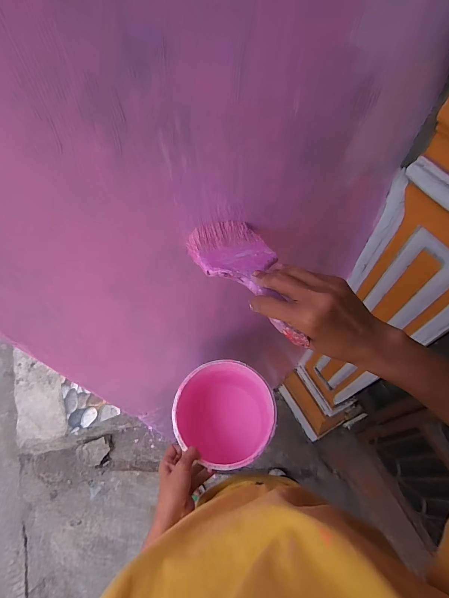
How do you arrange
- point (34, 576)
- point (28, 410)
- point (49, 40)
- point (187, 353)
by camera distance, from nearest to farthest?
point (49, 40) → point (187, 353) → point (34, 576) → point (28, 410)

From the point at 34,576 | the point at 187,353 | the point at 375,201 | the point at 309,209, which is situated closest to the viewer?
the point at 309,209

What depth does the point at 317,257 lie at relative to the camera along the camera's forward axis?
1.968 ft

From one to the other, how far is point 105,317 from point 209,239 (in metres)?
0.181

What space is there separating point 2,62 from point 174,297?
32.6cm

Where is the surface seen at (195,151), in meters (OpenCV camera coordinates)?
(-0.027, -0.141, 0.285)

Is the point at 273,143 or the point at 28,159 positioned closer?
the point at 28,159

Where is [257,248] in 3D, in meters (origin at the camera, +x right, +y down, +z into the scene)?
(0.041, -0.063, 0.373)

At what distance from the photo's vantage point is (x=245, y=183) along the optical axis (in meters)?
0.344

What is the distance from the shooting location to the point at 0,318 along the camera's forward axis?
33.2 cm

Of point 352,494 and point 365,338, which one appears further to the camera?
point 352,494

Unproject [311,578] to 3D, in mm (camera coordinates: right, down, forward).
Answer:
(58, 187, 199)

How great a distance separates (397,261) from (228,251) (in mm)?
371

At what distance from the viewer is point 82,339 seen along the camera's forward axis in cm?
42.2

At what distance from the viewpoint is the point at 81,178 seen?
0.838 ft

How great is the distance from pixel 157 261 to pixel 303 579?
1.079 ft

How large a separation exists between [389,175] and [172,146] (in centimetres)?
37.1

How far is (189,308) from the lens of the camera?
0.520 meters

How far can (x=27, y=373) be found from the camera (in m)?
1.515

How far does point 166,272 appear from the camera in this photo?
16.02 inches

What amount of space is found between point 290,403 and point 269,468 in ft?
0.948

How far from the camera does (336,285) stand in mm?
264

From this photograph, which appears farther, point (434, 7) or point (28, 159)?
point (434, 7)
